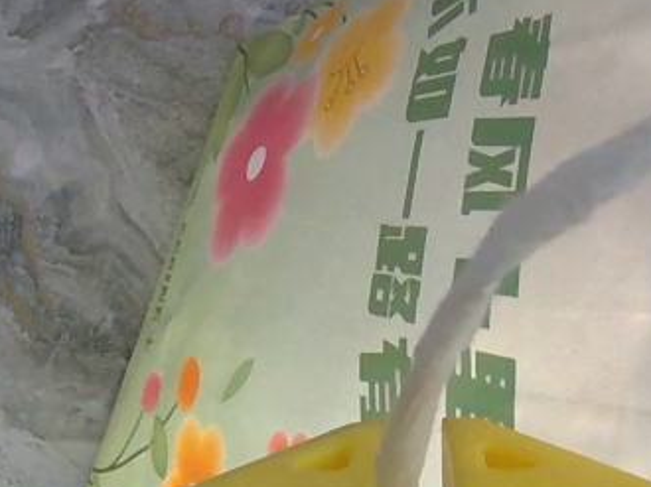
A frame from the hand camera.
Please give the horizontal and the vertical move that line up the jaws with the paper bag @ (578, 0). In cm, please. Round it. 3 cm to the right, 4 cm up
In gripper-forward terms, how far away is the paper bag @ (578, 0) from the tips? In cm, please. Round it. roughly 8 cm
